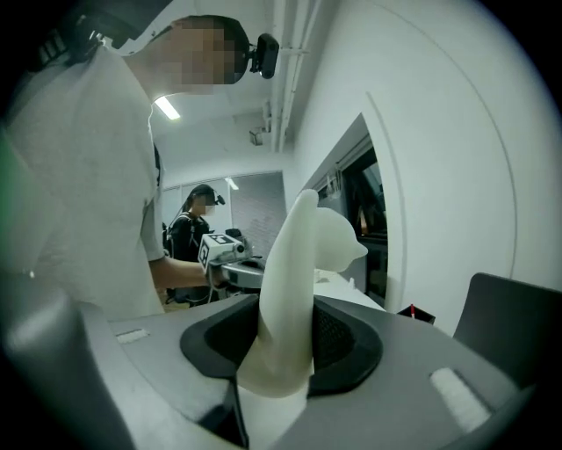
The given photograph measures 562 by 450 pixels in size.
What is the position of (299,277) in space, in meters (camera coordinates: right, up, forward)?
(0.012, -0.036, 0.090)

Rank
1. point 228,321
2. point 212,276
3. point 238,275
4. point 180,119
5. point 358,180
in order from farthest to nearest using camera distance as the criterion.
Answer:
point 180,119
point 358,180
point 212,276
point 238,275
point 228,321

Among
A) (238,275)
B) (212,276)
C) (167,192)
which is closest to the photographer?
(238,275)

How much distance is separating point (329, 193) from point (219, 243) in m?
1.390

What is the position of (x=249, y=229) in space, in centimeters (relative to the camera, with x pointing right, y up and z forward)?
(-60.8, -6.4, 246.4)

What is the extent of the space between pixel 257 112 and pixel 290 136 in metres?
0.760

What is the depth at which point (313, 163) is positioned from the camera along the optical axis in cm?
144.8

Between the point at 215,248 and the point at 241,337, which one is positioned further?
the point at 215,248

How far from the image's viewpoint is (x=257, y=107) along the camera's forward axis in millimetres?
1831

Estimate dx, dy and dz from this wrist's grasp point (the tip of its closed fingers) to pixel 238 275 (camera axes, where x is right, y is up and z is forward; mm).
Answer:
(-66, -29, 103)

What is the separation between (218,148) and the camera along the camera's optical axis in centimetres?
220.1

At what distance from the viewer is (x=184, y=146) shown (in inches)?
83.00

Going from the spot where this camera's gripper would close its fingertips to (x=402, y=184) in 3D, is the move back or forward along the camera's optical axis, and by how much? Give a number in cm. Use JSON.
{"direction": "forward", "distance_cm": 34.2}

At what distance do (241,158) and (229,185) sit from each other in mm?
564

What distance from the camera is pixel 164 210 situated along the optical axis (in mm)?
2201

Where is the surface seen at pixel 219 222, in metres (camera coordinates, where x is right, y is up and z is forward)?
(-1.198, 0.070, 2.386)

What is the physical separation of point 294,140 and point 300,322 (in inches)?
106.21

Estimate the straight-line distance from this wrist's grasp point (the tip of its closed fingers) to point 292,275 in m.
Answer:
0.030

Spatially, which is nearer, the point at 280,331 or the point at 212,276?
the point at 280,331

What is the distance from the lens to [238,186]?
237.8cm

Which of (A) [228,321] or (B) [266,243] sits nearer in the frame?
(A) [228,321]

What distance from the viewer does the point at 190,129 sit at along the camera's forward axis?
2.066 metres

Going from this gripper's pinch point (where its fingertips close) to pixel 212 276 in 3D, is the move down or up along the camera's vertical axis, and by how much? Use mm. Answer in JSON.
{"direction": "down", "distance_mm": 51}

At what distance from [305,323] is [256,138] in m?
2.677

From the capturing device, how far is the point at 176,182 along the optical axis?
2.173 m

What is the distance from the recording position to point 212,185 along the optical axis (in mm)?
2289

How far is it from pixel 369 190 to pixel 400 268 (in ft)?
3.105
